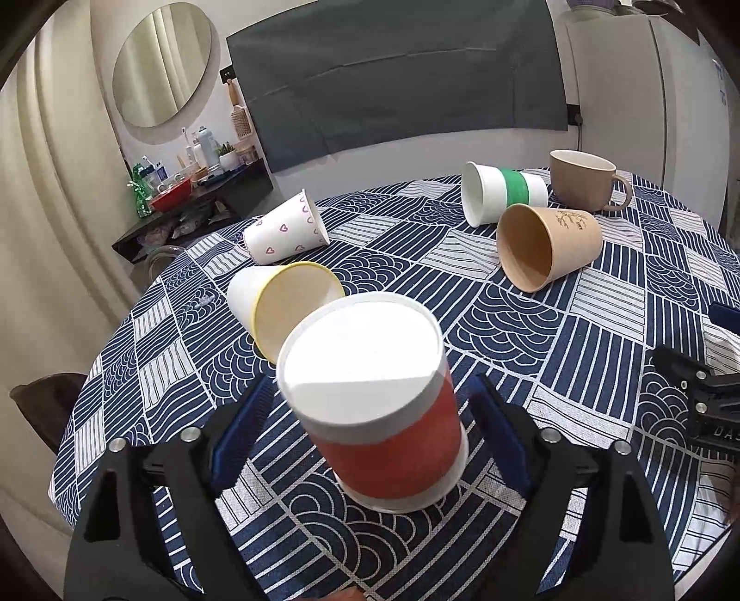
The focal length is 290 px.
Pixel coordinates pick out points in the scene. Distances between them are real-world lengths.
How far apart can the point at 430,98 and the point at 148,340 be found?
3.223 ft

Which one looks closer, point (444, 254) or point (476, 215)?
point (444, 254)

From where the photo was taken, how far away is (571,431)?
11.8cm

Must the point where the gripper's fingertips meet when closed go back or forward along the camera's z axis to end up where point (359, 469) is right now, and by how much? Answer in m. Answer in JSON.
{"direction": "back", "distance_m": 0.037}

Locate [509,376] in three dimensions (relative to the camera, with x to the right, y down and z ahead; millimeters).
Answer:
(88, 46, 159)

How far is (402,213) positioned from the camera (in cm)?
37.2

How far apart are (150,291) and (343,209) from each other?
369 millimetres

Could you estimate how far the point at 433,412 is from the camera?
8.6 centimetres

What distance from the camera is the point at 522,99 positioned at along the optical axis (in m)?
0.699

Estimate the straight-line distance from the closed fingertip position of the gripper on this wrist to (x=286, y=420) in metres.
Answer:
0.080

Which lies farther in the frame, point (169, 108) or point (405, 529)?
point (169, 108)

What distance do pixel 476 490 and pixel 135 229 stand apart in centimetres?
125.5

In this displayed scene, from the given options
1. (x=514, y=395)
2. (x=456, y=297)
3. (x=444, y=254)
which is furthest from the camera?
(x=444, y=254)

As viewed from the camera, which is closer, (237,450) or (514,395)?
(237,450)

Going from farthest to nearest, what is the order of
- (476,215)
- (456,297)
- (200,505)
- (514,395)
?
(476,215) > (456,297) > (514,395) > (200,505)

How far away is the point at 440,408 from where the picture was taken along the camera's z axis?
0.089m

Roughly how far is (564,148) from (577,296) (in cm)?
102.6

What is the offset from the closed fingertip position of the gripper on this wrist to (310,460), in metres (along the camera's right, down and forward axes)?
(-0.034, 0.058, 0.016)

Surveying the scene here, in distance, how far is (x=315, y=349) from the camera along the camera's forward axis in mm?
95

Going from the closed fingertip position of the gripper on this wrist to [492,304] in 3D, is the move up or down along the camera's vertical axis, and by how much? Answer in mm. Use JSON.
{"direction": "up", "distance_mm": 33}

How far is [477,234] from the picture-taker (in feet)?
0.960

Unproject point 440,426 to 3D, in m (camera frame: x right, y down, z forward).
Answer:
(0.026, 0.045, 0.093)

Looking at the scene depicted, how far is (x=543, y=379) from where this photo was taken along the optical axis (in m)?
0.149

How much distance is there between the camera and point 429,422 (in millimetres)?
87

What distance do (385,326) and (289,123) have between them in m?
1.010

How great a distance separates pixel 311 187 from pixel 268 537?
3.464ft

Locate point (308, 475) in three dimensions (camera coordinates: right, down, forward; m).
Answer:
(-0.035, 0.099, 0.139)
